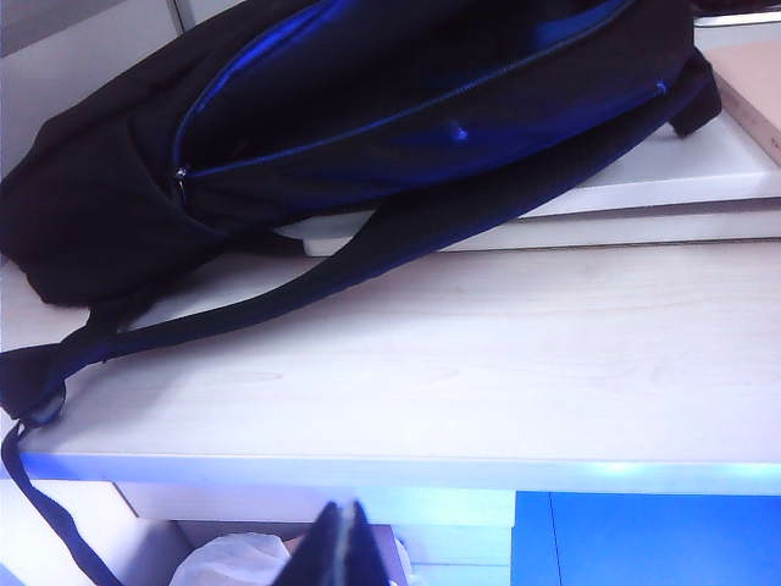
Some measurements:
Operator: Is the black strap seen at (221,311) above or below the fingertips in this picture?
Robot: Above
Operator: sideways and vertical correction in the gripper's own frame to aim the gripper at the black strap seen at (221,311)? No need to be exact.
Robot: Left: 9 centimeters, down: 8 centimeters
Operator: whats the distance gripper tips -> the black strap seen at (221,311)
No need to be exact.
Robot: 23 centimeters
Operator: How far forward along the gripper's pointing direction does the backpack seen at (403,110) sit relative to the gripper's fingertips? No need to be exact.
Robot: 21 centimeters
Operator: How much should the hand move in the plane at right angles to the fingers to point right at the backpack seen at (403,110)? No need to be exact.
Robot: Right: 1 centimeter; up: 3 centimeters
